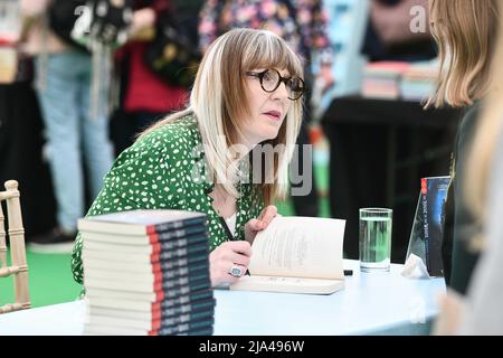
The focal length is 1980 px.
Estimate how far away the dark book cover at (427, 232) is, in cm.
474.0
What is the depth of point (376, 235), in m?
4.95
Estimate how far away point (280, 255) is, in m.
4.55
